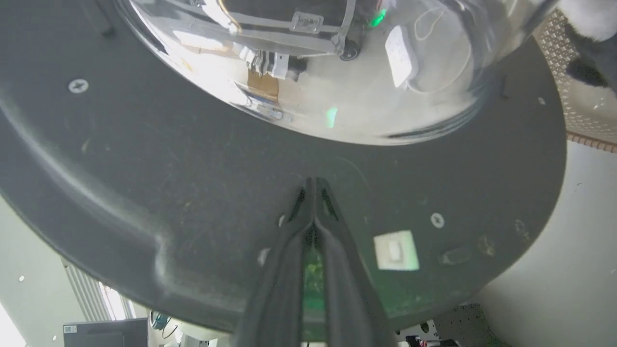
> I'd like to know the distance between pixel <567, 32> and pixel <553, 60>. Answer in centimetres. Answer in JSON.
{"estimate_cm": 4.2}
> Depth estimate for pixel <567, 32>, please. Answer in centimetres. Answer in JSON.
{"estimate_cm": 33.7}
> From this vantage point, how far off is pixel <553, 60>, in centimetres? Answer in JSON.
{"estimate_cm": 36.2}
